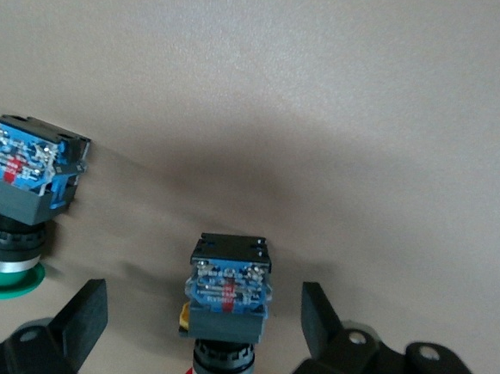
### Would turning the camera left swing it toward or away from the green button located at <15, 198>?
toward

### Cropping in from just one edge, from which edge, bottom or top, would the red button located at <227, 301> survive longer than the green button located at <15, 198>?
top

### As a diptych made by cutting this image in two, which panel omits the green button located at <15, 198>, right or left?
right

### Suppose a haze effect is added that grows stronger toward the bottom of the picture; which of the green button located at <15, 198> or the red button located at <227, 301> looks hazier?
the red button

